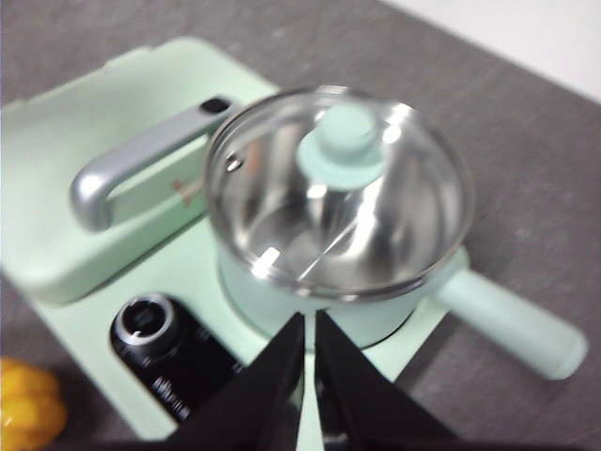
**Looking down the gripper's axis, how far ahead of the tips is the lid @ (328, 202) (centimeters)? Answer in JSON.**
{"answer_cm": 18.1}

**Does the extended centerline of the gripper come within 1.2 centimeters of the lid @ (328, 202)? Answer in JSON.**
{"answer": false}

